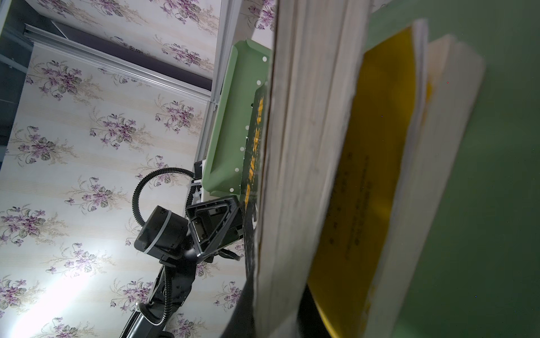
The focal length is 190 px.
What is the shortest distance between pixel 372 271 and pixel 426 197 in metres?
0.034

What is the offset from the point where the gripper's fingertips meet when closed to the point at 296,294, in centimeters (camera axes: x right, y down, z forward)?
(0.8, -1.5, -3.7)

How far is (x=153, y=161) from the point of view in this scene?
2.415ft

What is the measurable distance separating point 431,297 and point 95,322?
1042mm

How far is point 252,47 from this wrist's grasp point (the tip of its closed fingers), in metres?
0.247

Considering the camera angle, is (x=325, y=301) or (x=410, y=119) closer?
(x=410, y=119)

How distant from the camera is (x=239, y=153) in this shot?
0.279 meters

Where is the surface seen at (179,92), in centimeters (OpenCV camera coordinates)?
(-37.4, -27.7, 75.3)

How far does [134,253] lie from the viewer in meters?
0.721

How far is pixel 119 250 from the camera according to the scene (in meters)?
0.704

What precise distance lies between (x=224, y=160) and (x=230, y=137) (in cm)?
3.3

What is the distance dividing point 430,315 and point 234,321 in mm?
72

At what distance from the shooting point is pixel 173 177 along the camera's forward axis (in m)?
0.762

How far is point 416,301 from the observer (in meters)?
0.075

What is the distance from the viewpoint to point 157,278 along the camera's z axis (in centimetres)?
35.6

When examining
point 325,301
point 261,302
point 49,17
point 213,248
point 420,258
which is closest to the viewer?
point 261,302

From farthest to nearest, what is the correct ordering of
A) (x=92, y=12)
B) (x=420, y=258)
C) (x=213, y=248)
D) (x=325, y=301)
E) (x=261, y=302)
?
1. (x=92, y=12)
2. (x=213, y=248)
3. (x=325, y=301)
4. (x=420, y=258)
5. (x=261, y=302)

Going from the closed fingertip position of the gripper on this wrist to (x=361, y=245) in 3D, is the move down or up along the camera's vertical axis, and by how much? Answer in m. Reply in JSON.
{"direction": "up", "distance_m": 0.019}

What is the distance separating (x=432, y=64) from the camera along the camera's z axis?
0.210 ft

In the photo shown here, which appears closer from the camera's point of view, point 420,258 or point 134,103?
point 420,258

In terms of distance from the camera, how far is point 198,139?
79.1 centimetres

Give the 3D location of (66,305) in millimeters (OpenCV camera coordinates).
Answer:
(-711, 443, 651)

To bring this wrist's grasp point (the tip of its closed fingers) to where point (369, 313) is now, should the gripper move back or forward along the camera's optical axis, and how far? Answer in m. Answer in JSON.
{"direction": "back", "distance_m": 0.019}

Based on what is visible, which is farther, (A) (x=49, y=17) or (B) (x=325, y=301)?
(A) (x=49, y=17)

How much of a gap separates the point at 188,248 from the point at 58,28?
33.25 inches

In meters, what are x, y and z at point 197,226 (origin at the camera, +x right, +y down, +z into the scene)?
(-0.103, 0.074, 0.257)

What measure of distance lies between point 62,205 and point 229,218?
775 mm
